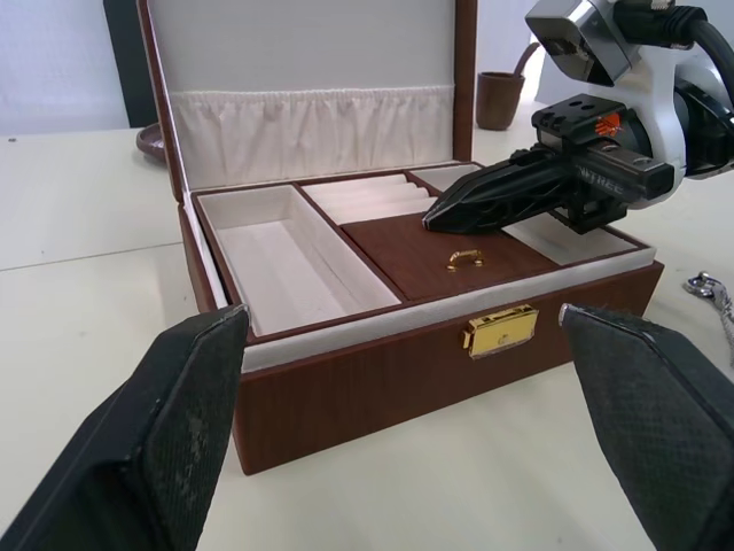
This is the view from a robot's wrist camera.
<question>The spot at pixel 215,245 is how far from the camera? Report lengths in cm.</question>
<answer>about 22.0 cm</answer>
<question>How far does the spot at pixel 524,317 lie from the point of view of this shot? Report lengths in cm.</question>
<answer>about 19.5 cm</answer>
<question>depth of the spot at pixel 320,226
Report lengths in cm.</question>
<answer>about 25.5 cm</answer>
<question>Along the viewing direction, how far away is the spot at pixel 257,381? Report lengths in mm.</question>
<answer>about 156 mm</answer>
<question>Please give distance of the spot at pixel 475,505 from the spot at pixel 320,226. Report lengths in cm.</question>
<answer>about 15.8 cm</answer>
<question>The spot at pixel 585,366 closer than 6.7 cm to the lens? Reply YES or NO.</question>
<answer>NO</answer>
